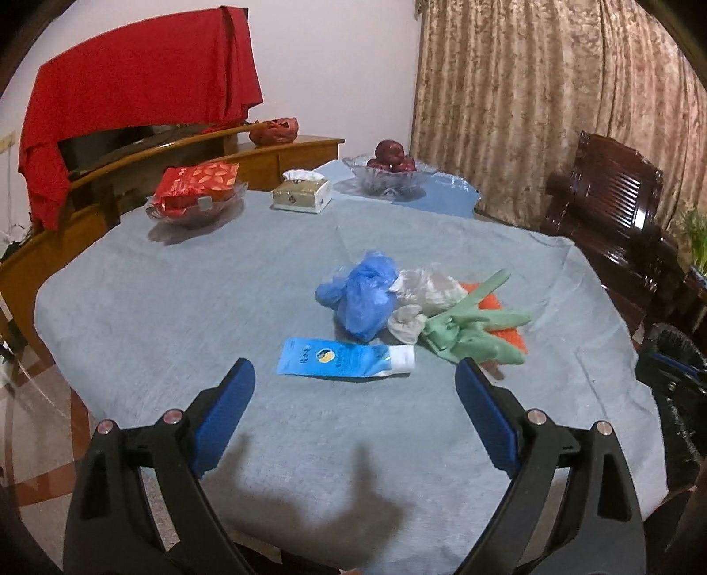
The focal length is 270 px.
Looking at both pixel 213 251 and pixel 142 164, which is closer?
pixel 213 251

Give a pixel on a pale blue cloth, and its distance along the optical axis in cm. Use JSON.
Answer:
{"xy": [177, 318], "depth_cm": 30.3}

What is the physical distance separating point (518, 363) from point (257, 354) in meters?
0.269

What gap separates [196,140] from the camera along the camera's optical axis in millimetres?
834

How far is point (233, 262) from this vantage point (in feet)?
1.354

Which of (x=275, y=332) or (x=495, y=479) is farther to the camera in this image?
(x=275, y=332)

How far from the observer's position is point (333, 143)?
4.479ft

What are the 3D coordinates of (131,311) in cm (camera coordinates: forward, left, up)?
(30.6, 34.2, -3.1)

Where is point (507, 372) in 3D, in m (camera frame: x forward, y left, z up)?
(0.251, -0.164, -0.088)

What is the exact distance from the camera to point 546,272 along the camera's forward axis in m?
0.413

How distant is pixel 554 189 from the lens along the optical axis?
1023mm

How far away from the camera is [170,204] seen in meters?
0.410

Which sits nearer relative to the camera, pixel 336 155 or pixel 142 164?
pixel 142 164

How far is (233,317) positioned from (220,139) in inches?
42.64

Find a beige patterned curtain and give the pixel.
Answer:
(553, 88)

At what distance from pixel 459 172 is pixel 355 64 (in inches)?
50.91

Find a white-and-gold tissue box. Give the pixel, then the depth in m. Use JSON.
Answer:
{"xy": [302, 194], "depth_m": 0.564}

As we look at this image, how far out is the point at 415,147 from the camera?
2.360 m

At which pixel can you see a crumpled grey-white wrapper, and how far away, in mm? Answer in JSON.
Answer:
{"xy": [429, 292], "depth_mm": 283}

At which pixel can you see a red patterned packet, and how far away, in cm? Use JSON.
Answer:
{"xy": [197, 194], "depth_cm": 43.4}

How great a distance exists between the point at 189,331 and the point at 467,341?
1.058 feet

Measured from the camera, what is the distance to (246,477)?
0.165 metres

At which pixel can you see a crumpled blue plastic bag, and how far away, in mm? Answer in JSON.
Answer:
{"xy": [363, 300], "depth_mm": 270}
